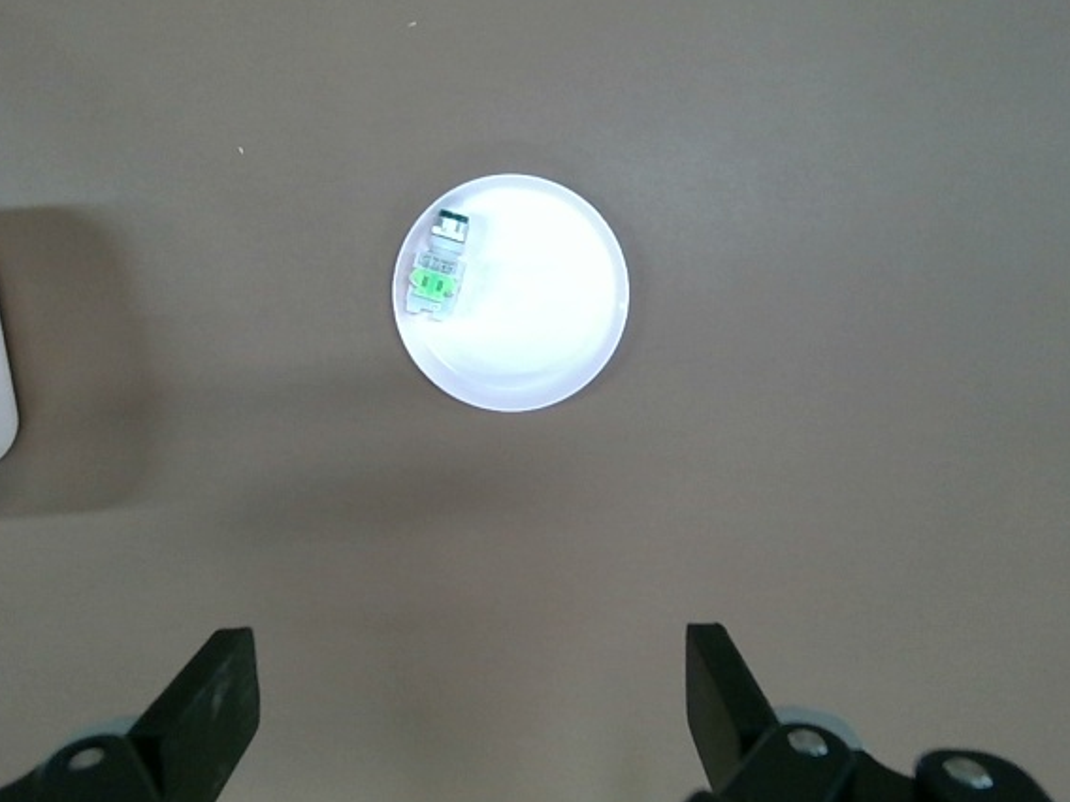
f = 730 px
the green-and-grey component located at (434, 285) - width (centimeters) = 3.6
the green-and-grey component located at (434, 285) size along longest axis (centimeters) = 7.9
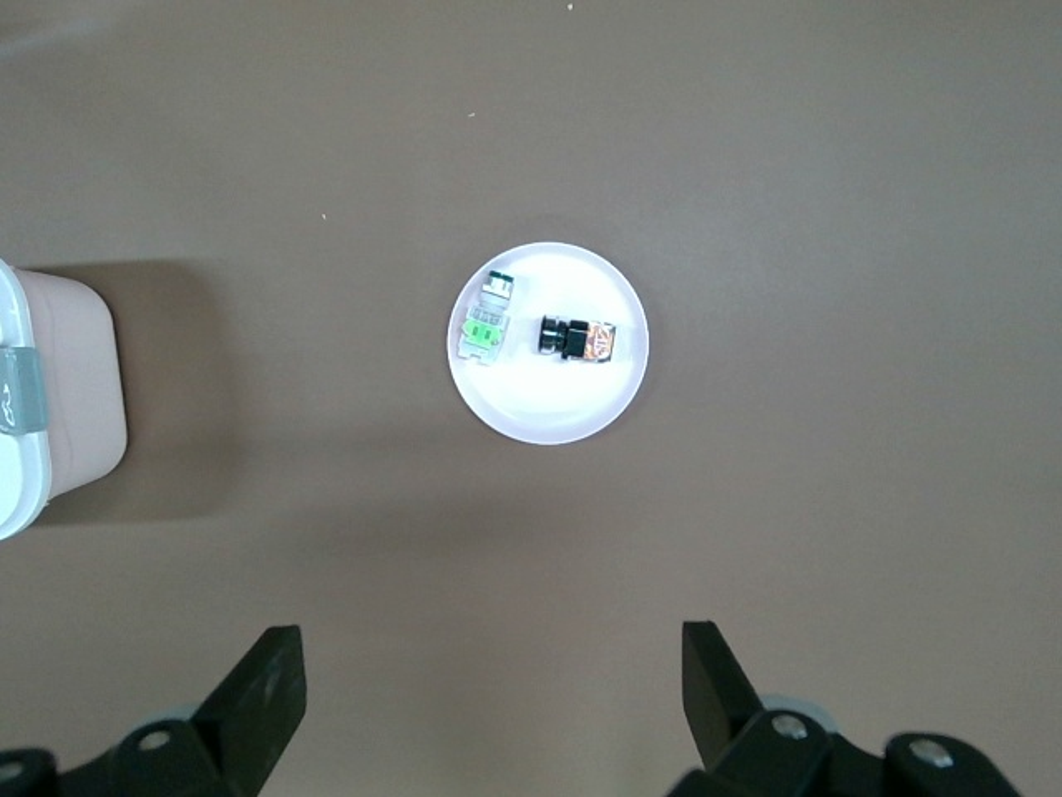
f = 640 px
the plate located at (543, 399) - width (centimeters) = 18.4
